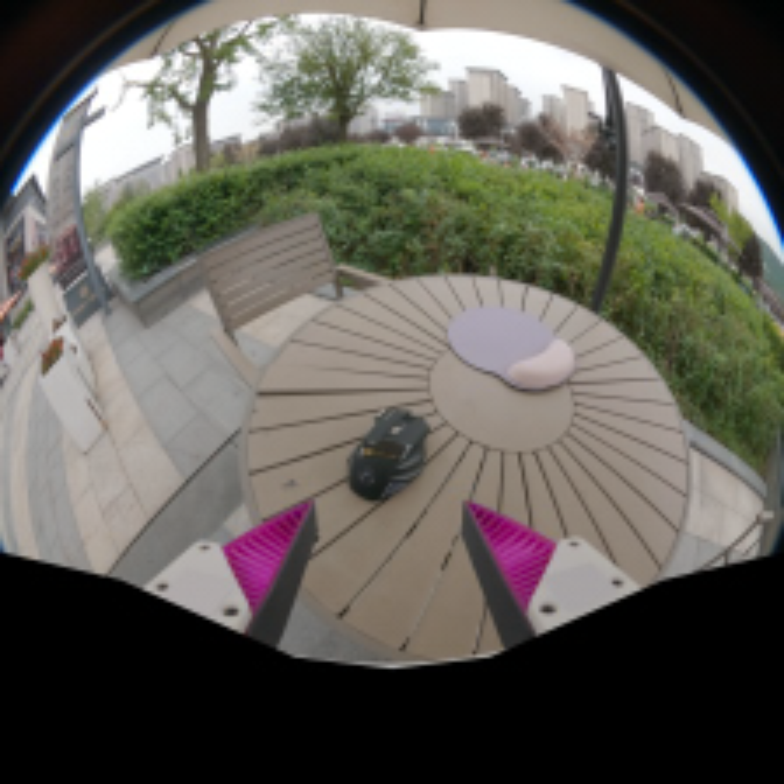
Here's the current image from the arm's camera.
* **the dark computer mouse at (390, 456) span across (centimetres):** 7
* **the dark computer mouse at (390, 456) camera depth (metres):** 0.34
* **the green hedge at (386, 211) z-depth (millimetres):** 2095
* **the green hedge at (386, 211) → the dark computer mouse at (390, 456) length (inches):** 90
